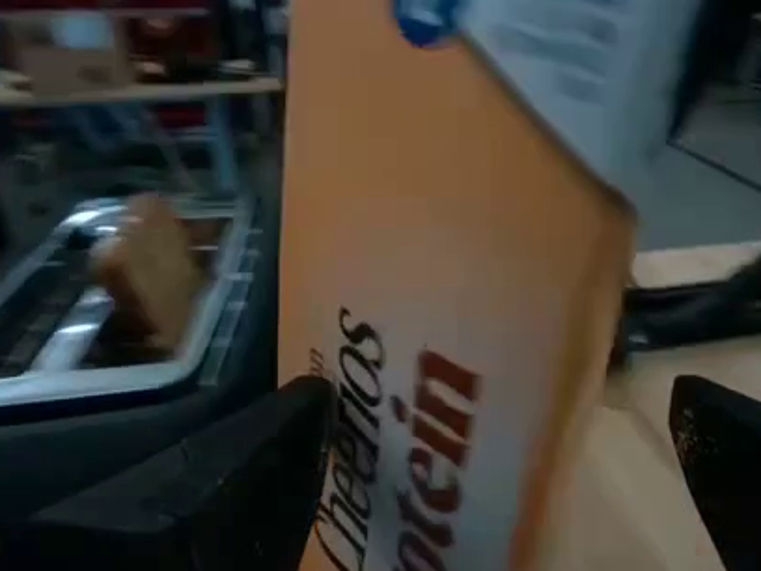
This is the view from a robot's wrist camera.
Relative to my fingers, the toast slice at (x=150, y=265) is on my left.
Along the tool axis, the toast slice at (x=150, y=265) sits beyond the tool tip by 0.141 m.
